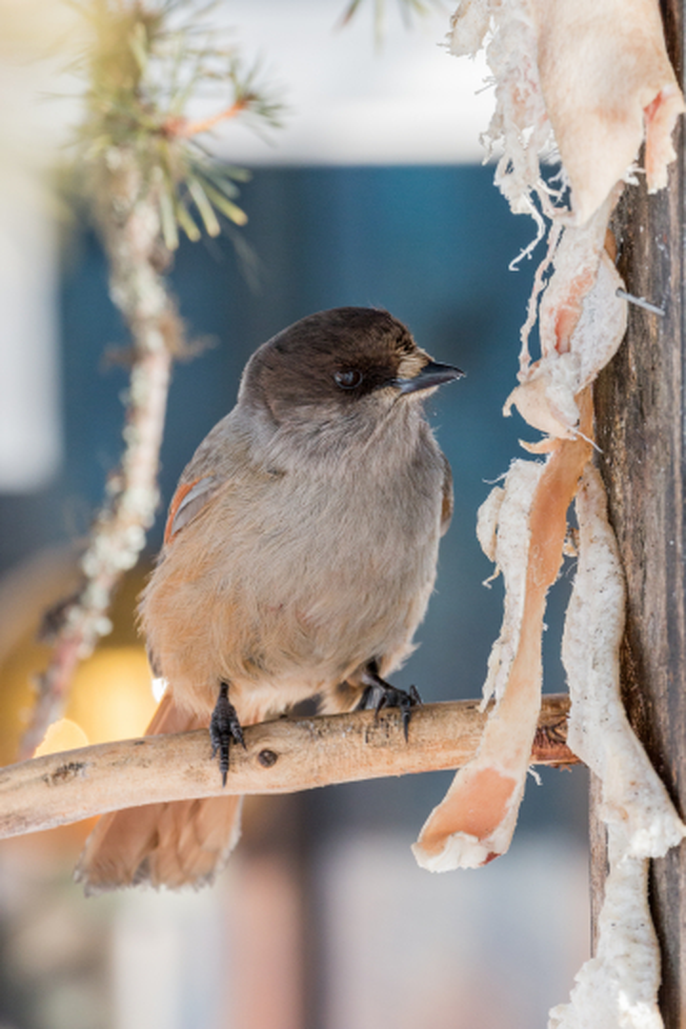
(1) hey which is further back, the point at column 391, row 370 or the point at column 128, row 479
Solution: the point at column 128, row 479
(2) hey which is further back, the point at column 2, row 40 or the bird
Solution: the point at column 2, row 40
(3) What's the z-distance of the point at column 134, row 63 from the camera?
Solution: approx. 436 millimetres
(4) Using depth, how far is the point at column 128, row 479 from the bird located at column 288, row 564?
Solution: approx. 113 millimetres
